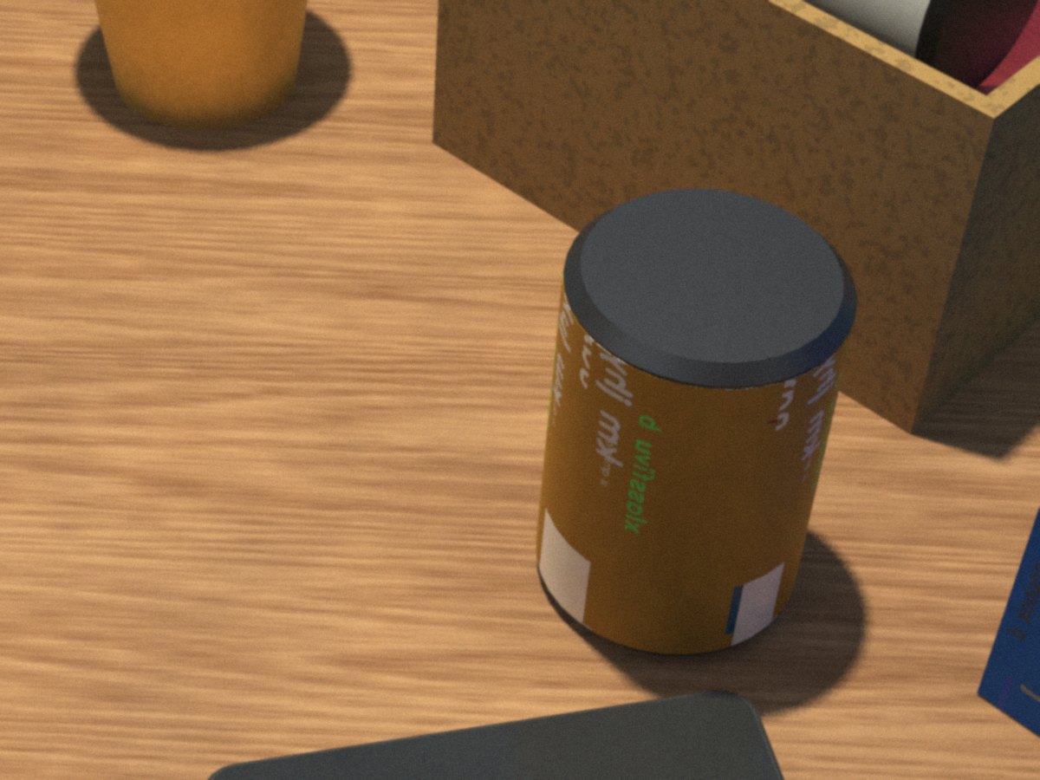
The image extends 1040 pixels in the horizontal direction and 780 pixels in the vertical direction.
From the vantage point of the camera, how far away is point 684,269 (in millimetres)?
542

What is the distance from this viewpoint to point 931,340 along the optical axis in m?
0.64

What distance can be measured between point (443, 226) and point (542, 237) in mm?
33

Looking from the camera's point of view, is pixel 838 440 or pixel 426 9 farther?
pixel 426 9

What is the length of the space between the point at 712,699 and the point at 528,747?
0.05m

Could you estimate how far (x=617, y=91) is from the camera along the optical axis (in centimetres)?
67.4

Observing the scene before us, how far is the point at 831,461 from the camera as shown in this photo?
2.140ft

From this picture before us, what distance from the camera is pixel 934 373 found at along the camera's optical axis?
65.1 centimetres

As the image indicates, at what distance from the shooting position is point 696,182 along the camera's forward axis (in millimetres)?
671

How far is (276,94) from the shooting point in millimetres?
754

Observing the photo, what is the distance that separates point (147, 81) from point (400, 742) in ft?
0.92

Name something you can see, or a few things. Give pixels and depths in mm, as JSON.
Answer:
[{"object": "can", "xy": [689, 417], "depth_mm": 527}]

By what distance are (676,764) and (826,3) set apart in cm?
25.1

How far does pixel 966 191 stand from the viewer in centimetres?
59.9

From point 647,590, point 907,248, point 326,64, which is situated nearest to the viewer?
point 647,590

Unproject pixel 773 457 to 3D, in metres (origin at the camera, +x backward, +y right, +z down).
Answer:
(-0.542, 0.063, 0.017)

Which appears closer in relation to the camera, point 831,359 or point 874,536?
point 831,359

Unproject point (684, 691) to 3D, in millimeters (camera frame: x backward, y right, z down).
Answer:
(-586, 44, 81)
